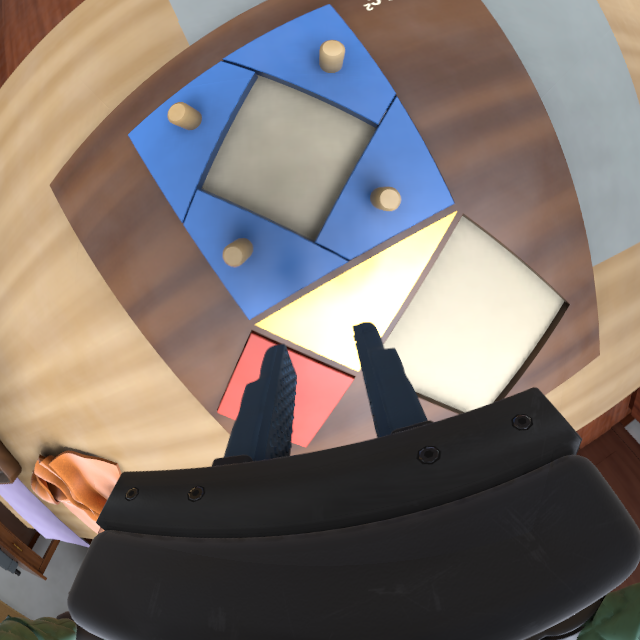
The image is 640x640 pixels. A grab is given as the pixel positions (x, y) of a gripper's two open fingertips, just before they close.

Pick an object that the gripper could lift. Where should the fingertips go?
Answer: [[379, 228], [383, 168]]

